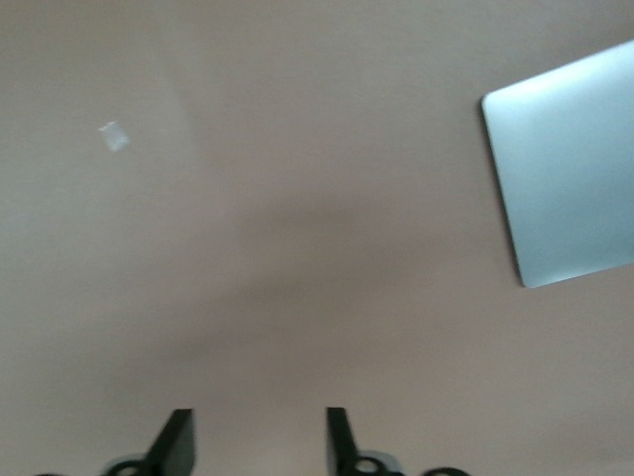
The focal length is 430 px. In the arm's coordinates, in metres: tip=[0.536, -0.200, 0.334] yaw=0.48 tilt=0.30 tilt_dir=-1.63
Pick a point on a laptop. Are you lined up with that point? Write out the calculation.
Laptop: at (560, 125)
Going straight down, the gripper lands at: (324, 221)
Error right in the picture ≈ 0.227 m
Error up in the picture ≈ 0.101 m
Picture right, in the arm's axes = (cos(yaw), sin(yaw)) = (cos(0.48), sin(0.48)) = (0.887, 0.462)
Picture up, in the arm's axes = (-sin(yaw), cos(yaw)) = (-0.462, 0.887)
Move = error right × picture right + error up × picture up = 0.227 × (0.887, 0.462) + 0.101 × (-0.462, 0.887) = (0.155, 0.194) m
New position = tip + move = (0.536, -0.200) + (0.155, 0.194) = (0.691, -0.006) m
Distance to move = √(0.155² + 0.194²) = 0.248 m
Lined up (within 0.02 m)? 0.248 ≥ 0.02, so no
